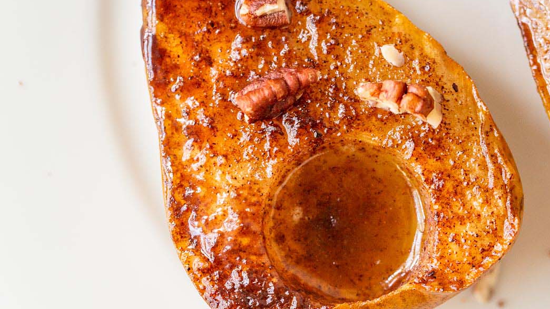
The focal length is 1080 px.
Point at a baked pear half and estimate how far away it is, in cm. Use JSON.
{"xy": [308, 132], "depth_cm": 18.5}
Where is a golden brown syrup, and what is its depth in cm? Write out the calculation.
Location: (345, 223)
Edges: (290, 280), (400, 168)
Span in the image = sqrt((400 - 290)**2 + (280 - 168)**2) = 157 px
Real span ~ 2.8 cm
Distance = focal length * real span / span in the image = 1080 * 2.8 / 157 = 19.3 cm
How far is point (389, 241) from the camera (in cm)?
19.4
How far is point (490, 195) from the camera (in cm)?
18.5
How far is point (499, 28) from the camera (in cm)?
21.3
